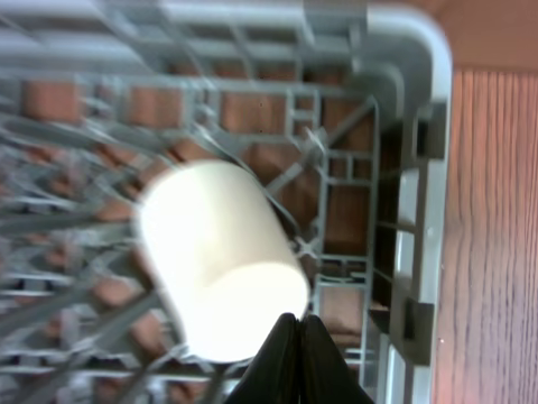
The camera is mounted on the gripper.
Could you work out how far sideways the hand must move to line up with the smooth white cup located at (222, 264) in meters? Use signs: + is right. -0.031
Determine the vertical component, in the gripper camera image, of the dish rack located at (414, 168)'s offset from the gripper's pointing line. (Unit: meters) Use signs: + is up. 0.008
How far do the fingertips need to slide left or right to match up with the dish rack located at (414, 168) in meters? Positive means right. 0.059
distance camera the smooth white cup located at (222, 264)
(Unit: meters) 0.147
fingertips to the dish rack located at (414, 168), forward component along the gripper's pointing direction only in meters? 0.106
